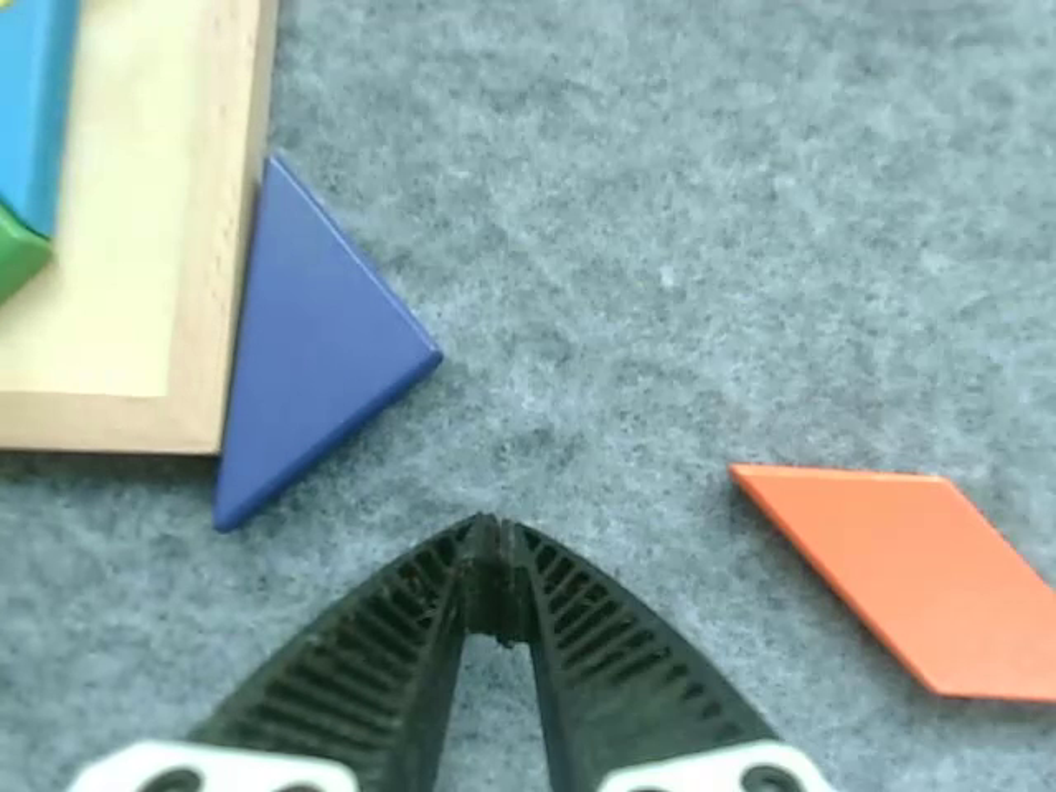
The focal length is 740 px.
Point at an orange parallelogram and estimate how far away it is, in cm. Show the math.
Location: (908, 570)
Edge pixels: (858, 616), (974, 506)
Size in the image = sqrt((974 - 858)**2 + (616 - 506)**2) = 160 px
True size ~ 2.7 cm
Distance from the camera = focal length * true size / size in the image = 740 * 2.7 / 160 = 12.5 cm
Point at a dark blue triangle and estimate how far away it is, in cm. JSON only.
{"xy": [299, 347], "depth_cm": 12.6}
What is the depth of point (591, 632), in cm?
9.6
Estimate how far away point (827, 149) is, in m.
0.143
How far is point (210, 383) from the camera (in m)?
0.125
